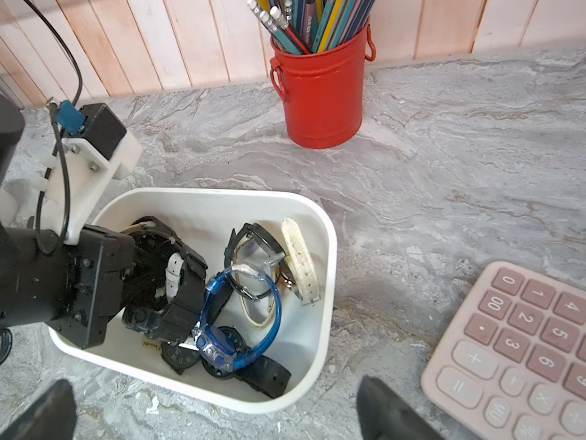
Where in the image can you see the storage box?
(325, 280)

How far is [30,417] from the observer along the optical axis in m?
0.061

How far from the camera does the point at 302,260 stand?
0.242 m

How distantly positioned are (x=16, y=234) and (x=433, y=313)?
0.303 m

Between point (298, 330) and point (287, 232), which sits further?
point (298, 330)

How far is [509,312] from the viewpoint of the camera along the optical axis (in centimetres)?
27.0

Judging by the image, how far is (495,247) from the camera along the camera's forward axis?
314 mm

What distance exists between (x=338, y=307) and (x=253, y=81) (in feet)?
1.323

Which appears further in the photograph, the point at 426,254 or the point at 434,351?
the point at 426,254

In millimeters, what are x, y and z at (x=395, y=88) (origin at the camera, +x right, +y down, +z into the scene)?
(124, -158, 446)

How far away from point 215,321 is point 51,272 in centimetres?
16.0

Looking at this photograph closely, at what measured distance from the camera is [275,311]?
0.953 feet

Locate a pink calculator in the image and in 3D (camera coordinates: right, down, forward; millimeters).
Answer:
(570, 380), at (164, 92, 240)

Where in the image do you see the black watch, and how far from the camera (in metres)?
(179, 290), 0.230 metres

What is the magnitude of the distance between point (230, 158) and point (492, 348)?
320 mm

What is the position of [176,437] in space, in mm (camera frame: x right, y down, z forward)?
(-97, 169, 248)

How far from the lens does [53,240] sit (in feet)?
0.547

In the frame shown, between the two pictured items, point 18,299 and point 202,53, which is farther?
point 202,53

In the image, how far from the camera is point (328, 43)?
30.6 centimetres

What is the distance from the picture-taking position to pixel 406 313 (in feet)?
0.950
